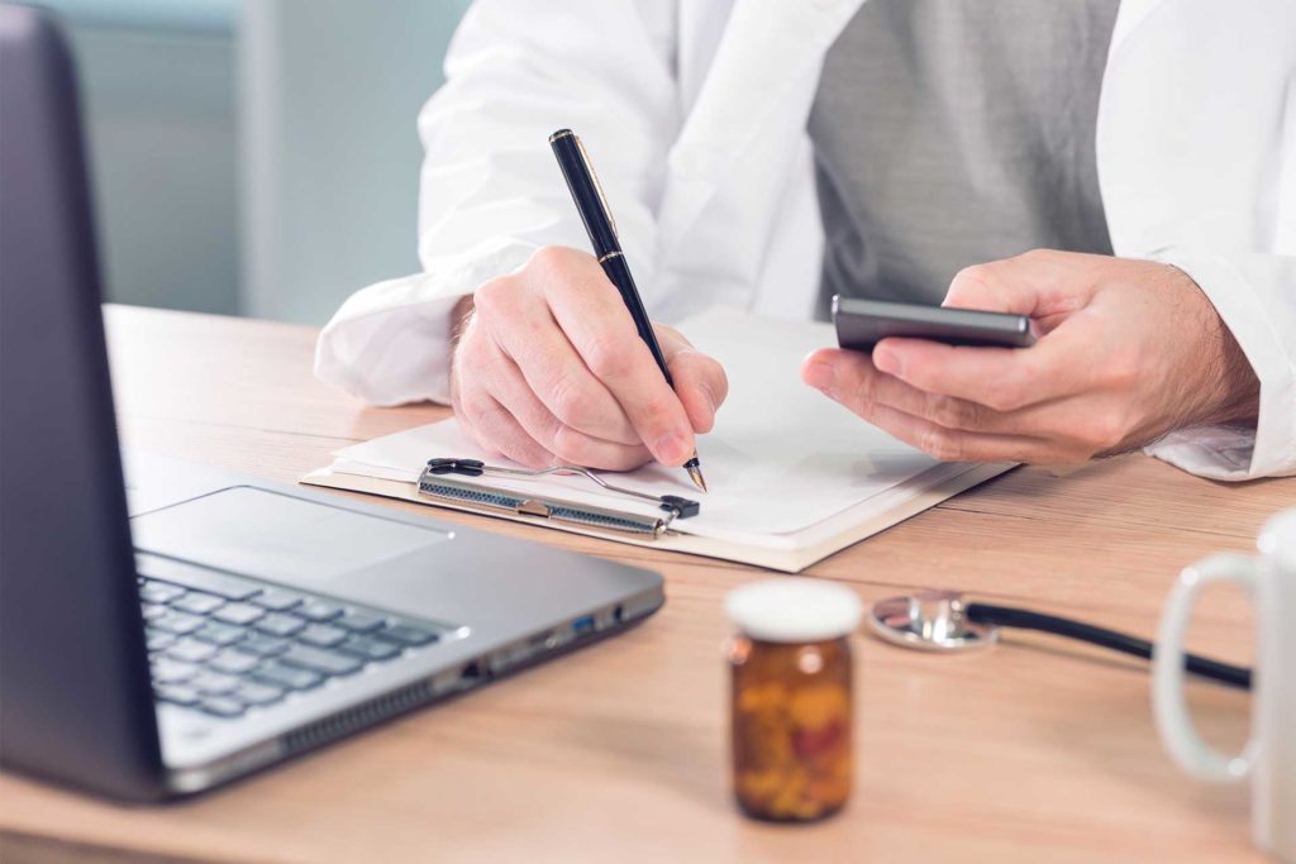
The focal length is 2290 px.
Could you tell me how long the clipboard seen at <748, 461> is in the real world? Tell me briefly.
305 mm, roughly.
From where this photo was taken, how far away is the clipboard clip seen at <548, 505>? Answer in a sentence.
Its depth is about 942 mm.
Quick question, how long is the clipboard clip seen at <548, 505>? Tell me briefly.
Estimated 116 mm.
Depth comparison between the amber pill bottle seen at <792, 697> and the clipboard seen at <748, 461>: which is farther? Answer in a sentence.
It would be the clipboard.
Could you tell me how far apart the laptop keyboard seen at <258, 640> and the stethoscope seen at <987, 623> really are? Tell me briefly.
Somewhere around 259 mm.
